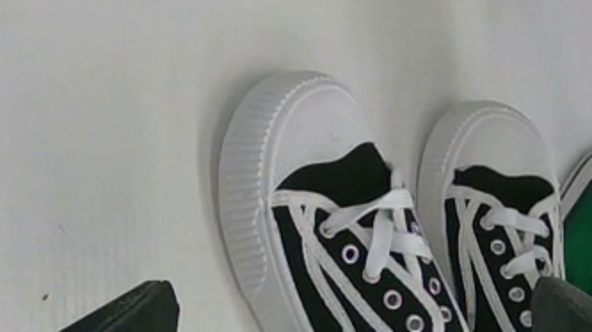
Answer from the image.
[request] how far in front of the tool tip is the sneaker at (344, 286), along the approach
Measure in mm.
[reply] around 101 millimeters
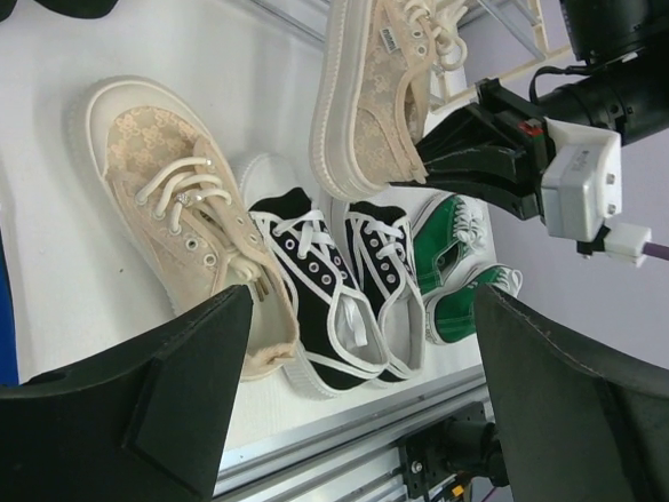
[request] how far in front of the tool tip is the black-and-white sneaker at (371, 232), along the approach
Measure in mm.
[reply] around 228 millimeters
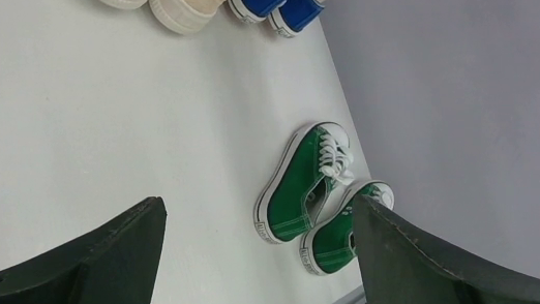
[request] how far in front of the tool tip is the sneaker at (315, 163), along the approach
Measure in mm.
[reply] around 274 millimeters
